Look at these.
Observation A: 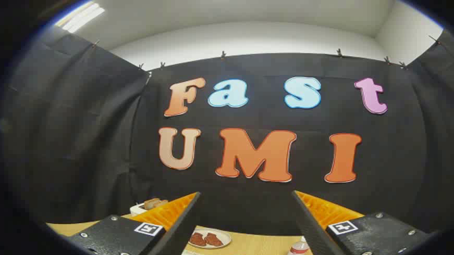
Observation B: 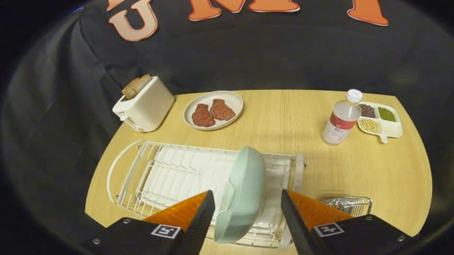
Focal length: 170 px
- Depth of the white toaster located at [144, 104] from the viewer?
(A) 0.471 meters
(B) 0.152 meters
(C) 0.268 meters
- A
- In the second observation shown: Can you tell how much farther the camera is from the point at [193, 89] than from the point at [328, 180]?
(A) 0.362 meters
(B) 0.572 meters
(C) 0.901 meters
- A
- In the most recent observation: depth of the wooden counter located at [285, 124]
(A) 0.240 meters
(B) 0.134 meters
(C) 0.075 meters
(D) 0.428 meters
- D
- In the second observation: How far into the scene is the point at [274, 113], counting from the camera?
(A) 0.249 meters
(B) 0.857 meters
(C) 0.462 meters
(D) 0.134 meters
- C
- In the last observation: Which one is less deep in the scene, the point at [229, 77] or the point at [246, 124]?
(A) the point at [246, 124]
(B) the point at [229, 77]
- A
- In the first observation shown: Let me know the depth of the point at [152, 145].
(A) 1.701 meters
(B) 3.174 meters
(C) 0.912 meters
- C
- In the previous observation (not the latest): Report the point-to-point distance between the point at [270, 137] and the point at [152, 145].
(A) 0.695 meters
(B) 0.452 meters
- A
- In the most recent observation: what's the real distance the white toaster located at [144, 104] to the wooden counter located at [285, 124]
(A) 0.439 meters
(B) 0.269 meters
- A
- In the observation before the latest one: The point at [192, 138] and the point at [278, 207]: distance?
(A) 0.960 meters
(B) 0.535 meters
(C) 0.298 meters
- B
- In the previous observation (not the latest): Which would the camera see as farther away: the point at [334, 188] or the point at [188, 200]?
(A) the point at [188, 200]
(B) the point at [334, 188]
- B
